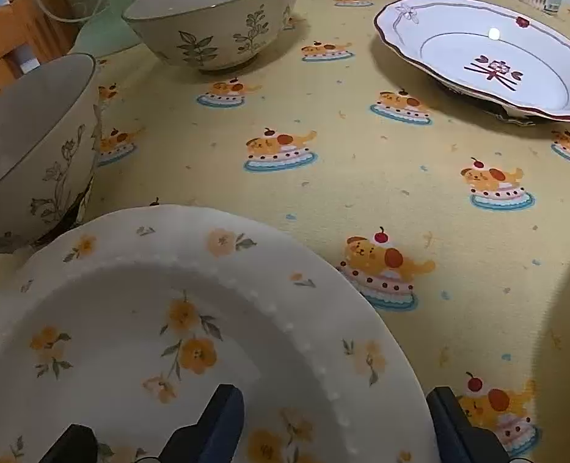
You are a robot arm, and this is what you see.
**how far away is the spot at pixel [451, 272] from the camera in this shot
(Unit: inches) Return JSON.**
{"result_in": 5.8}

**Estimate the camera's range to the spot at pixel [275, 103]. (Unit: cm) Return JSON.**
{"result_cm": 23.1}

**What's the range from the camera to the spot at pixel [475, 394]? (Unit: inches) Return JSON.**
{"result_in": 4.6}

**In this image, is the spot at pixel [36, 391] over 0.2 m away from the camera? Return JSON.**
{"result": false}

